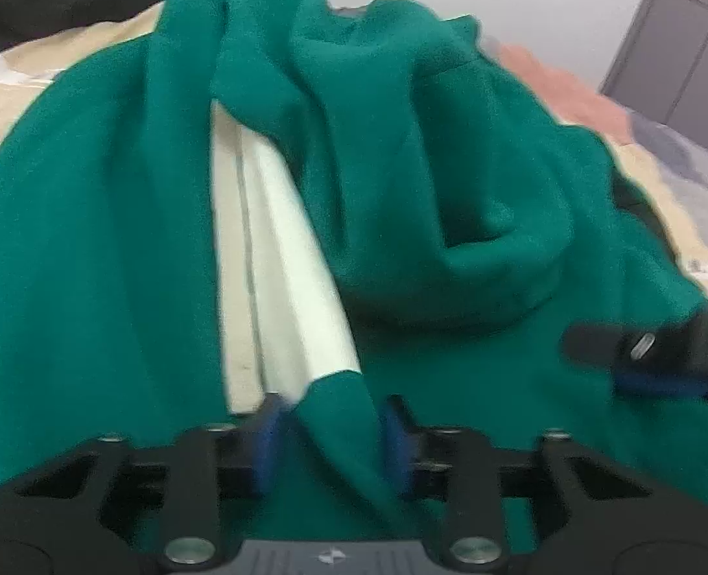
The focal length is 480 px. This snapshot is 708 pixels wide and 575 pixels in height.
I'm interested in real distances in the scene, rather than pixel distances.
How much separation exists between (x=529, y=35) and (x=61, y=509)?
1.931 meters

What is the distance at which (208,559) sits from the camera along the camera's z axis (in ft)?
0.188

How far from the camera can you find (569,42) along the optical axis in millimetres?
1590

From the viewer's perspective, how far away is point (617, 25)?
60.50 inches

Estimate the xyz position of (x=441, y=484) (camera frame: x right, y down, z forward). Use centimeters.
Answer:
(1.8, 4.0, 9.3)

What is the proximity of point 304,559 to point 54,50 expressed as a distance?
48.9cm

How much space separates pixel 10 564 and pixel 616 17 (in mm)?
2145

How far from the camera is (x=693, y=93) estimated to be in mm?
1303

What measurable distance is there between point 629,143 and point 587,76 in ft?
4.643

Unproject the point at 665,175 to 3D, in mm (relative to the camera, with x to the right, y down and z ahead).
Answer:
(458, -168, 595)

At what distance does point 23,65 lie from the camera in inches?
13.12

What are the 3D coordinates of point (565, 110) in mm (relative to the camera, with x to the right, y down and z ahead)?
(260, -218, 529)

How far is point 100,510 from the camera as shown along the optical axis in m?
0.064

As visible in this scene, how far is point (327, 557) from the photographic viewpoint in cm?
5.9

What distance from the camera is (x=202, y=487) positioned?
7.4 cm

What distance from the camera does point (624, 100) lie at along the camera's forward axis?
169.5 centimetres

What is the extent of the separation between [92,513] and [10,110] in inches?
14.12
